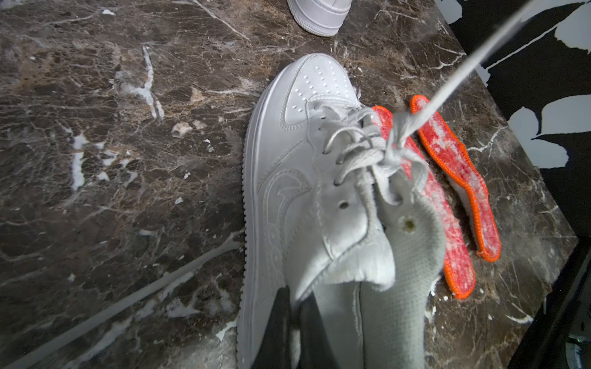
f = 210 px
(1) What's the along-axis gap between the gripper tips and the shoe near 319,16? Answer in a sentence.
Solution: The axial distance from the jaws to the shoe near 319,16 is 25.4 centimeters.
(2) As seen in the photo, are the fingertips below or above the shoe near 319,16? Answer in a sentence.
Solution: In the photo, the fingertips are below the shoe near 319,16.
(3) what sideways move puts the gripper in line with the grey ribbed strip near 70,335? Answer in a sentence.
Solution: I need to move sideways to line up with the grey ribbed strip near 70,335, and the move is 12.6 centimeters left.
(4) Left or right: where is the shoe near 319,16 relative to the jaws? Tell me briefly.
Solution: Measured against the claw, the shoe near 319,16 lies right.
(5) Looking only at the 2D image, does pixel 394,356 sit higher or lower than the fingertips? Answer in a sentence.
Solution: Pixel 394,356 is lower in the 2D image.
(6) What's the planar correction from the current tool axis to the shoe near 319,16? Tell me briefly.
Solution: It's 3.6 centimeters right and 14.1 centimeters up.
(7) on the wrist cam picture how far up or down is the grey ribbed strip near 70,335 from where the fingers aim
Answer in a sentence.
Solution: In the end effector frame, the vertical misalignment between the approach axis and the grey ribbed strip near 70,335 is 4.1 centimeters down.
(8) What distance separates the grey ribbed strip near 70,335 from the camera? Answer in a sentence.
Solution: The grey ribbed strip near 70,335 lies at roughly 11.9 centimeters from the camera.
